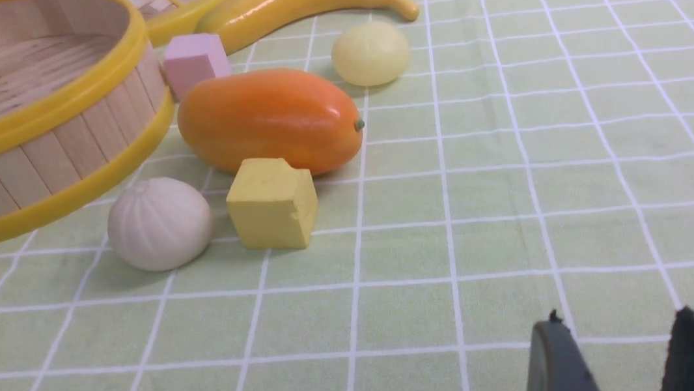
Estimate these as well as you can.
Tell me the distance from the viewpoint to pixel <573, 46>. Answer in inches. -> 15.6 inches
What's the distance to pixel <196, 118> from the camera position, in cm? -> 34.8 centimeters
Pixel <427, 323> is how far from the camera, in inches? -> 10.2 inches
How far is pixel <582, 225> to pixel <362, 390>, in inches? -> 5.2 inches
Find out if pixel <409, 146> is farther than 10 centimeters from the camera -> yes
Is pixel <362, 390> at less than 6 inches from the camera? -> no
